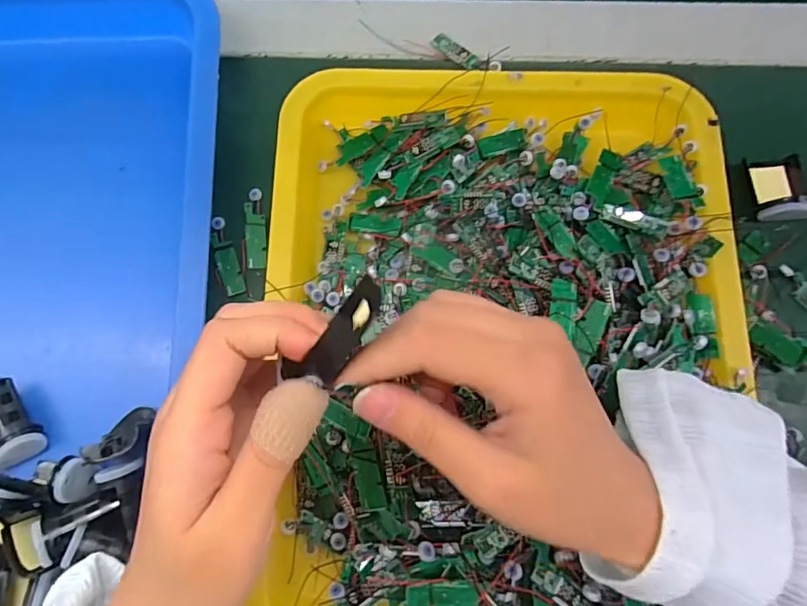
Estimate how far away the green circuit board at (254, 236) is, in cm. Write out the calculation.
Edge pixels: (256, 203), (255, 270)
Physical span ≈ 4.3 cm
Span in pixels = √((256 - 255)² + (270 - 203)²) = 67 px
Focal length ≈ 510 px
Distance from the camera = focal length · physical span / span in pixels = 510 · 4.3 / 67 = 32.7 cm
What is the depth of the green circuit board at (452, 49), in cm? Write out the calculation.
Edge pixels: (432, 38), (478, 68)
Physical span ≈ 3.7 cm
Span in pixels = √((478 - 432)² + (68 - 38)²) = 55 px
Distance from the camera = focal length · physical span / span in pixels = 510 · 3.7 / 55 = 34.3 cm
